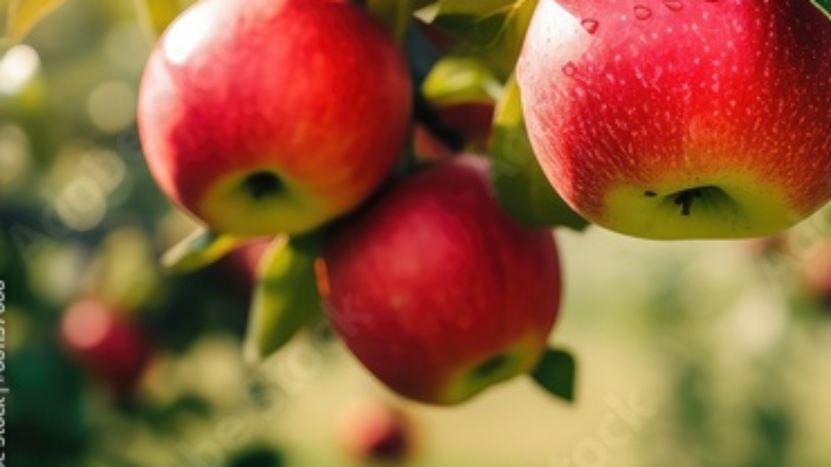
- which one is more distant the red apple at x=692, y=86 or the blurred red apple in background at x=441, y=284
- the blurred red apple in background
- If you measured straight from the red apple at x=692, y=86 to the blurred red apple in background at x=441, y=284 with a ruler, what would you get?
- approximately 14.5 cm
- Could you tell me the width of the blurred red apple in background at x=441, y=284?
- approximately 6.5 cm
